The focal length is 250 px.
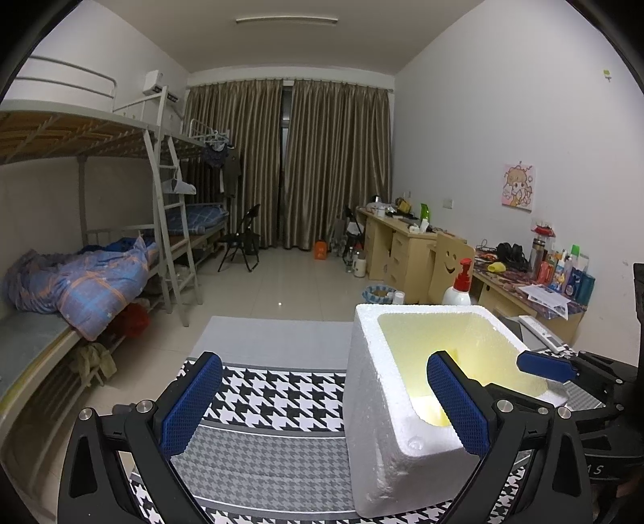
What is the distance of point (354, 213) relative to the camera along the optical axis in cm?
351.4

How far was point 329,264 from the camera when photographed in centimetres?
312.4

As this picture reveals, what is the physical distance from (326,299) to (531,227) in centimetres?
174.8

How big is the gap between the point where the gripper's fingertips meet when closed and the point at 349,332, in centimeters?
35.7

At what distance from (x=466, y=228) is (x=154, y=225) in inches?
95.57

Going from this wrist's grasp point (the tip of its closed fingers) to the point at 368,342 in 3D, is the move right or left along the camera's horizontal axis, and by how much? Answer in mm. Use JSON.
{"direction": "right", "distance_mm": 36}

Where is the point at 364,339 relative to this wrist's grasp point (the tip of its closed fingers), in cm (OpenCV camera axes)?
(3.4, 1.5, 7.4)

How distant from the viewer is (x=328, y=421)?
281mm

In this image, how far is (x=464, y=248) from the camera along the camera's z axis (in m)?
1.030

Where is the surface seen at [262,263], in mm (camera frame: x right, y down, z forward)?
(-767, -220, 3031)

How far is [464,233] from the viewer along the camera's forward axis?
1.803 m

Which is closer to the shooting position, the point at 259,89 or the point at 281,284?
the point at 281,284

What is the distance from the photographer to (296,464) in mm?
217

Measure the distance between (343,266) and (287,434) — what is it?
9.393 ft

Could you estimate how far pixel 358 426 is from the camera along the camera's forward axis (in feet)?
0.655

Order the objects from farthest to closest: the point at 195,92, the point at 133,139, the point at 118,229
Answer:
1. the point at 195,92
2. the point at 118,229
3. the point at 133,139

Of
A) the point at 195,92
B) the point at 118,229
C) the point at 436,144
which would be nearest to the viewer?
the point at 118,229

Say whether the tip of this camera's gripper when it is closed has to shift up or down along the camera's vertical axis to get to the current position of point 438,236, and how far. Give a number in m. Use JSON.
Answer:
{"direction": "up", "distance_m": 0.283}

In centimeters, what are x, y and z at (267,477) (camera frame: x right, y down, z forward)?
(-6.0, 20.7, 19.6)

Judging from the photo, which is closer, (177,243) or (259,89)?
(177,243)

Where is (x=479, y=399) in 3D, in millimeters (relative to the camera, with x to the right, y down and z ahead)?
(53, 40, 66)

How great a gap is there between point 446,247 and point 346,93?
10.240ft

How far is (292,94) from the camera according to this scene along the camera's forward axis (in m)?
2.852

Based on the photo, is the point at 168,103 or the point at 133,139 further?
the point at 168,103

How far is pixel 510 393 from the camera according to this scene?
0.329ft

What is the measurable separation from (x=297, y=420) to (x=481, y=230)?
187.6 centimetres

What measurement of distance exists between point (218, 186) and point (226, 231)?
69.4 centimetres
